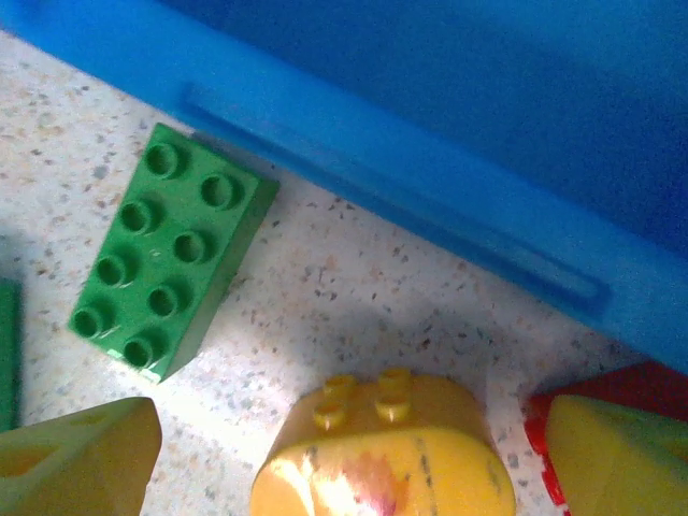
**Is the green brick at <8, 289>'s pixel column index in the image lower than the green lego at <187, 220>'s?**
yes

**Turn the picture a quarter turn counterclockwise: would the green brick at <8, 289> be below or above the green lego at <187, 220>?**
below

